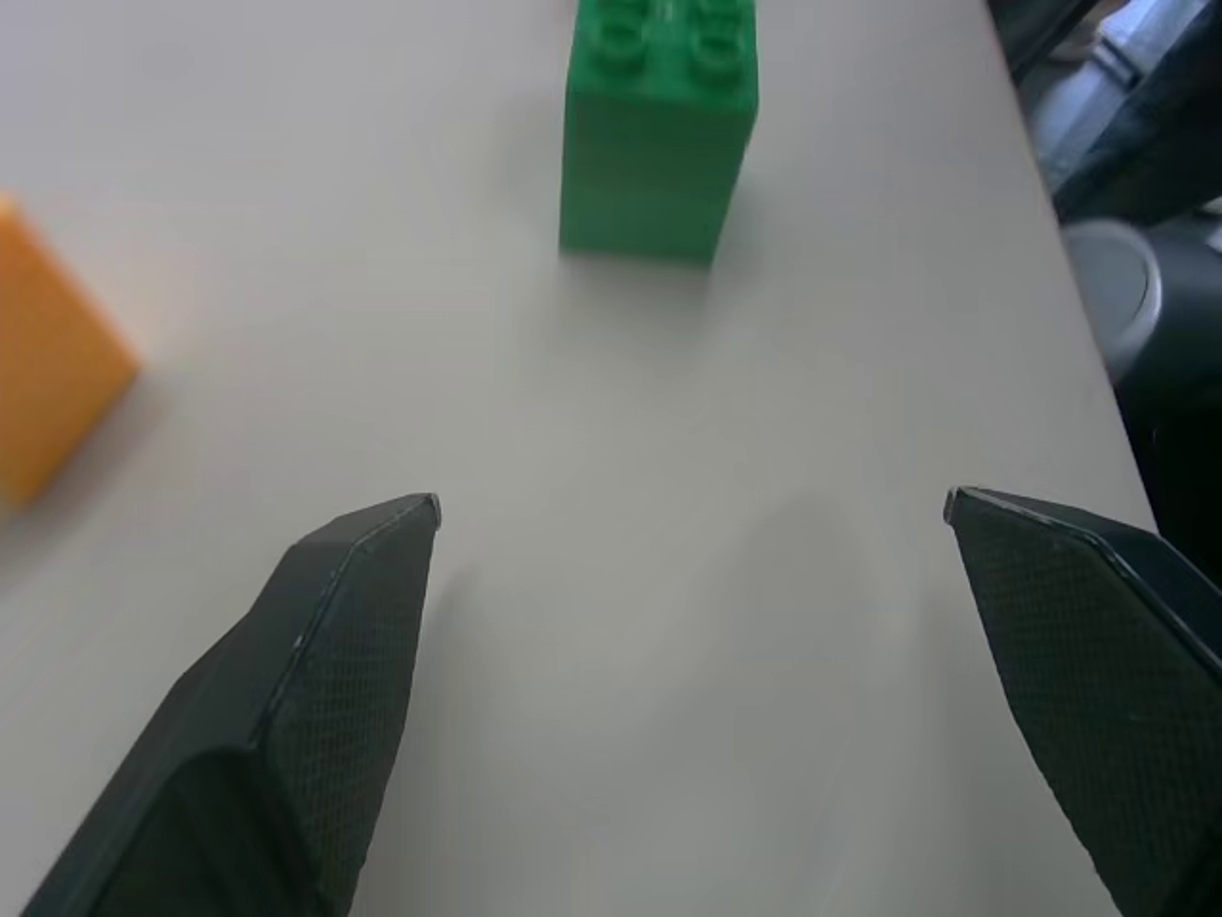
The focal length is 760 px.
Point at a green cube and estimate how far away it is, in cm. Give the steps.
Location: (663, 77)
Endpoints: (567, 123), (750, 133)
Size in the image = √((750 − 567)² + (133 − 123)²) = 183 px
Real size ≈ 3.1 cm
Distance = focal length × real size / size in the image = 760 × 3.1 / 183 = 12.9 cm
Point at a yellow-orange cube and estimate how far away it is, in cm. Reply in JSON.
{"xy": [65, 367], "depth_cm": 11.4}
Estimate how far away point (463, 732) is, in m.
0.102
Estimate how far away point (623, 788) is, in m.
0.101
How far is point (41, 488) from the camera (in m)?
0.119
